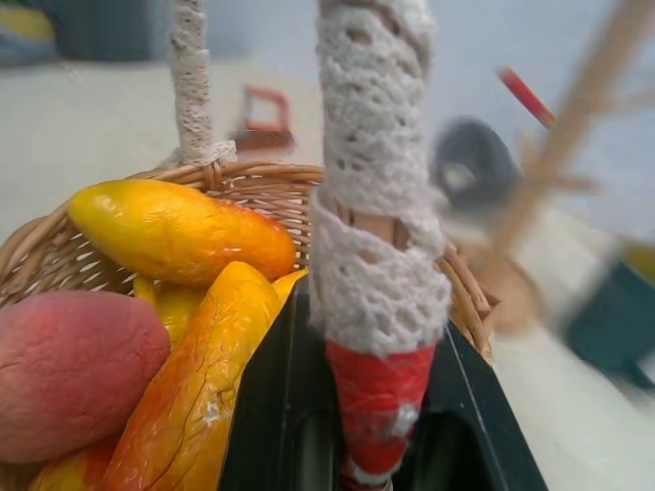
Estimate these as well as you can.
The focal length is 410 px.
In terms of distance from the camera, does the spot at pixel [96, 188] exceed the spot at pixel [338, 409]?
(A) No
(B) Yes
=> B
In this picture, how far from the camera is the spot at pixel [239, 251]?
(A) 20 cm
(B) 44 cm
(C) 207 cm
(D) 95 cm
=> A
What's the distance to the spot at pixel [68, 462] from the camera position?
(A) 14 cm
(B) 8 cm
(C) 24 cm
(D) 41 cm
=> A
